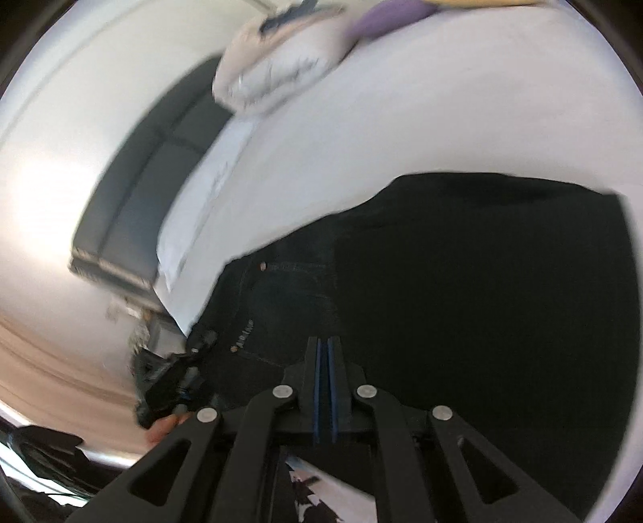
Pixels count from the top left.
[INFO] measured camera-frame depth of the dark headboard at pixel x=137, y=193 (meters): 1.06
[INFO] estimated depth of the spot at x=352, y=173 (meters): 0.31
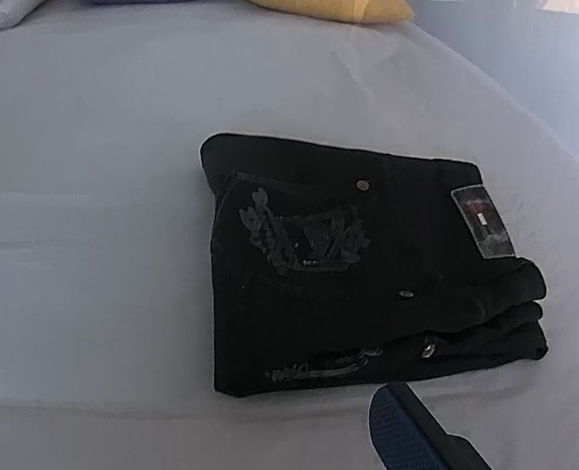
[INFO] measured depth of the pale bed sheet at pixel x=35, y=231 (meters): 0.38
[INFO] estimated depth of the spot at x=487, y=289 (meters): 0.35
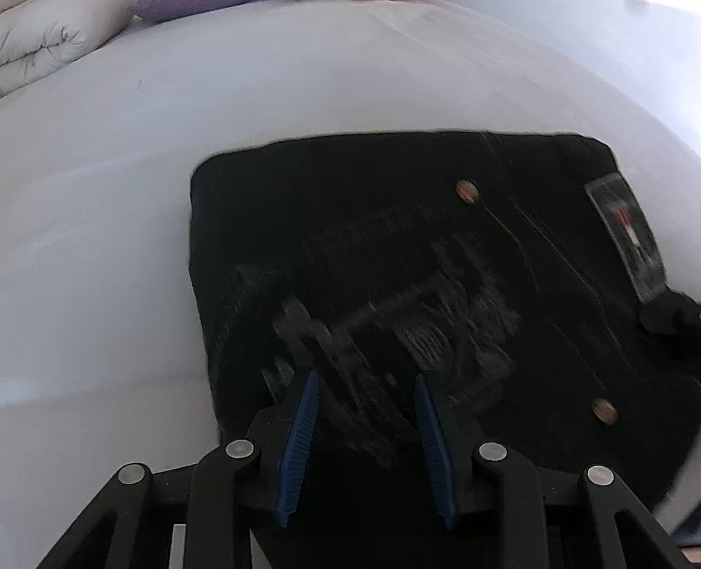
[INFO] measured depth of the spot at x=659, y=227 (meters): 0.27
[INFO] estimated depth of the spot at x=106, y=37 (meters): 0.62
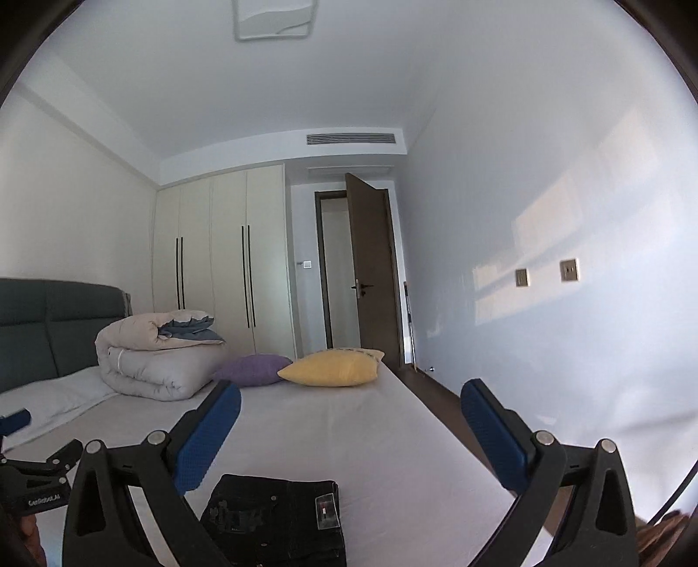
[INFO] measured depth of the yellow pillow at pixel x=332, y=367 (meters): 1.12
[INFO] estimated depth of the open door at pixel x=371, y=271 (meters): 2.98
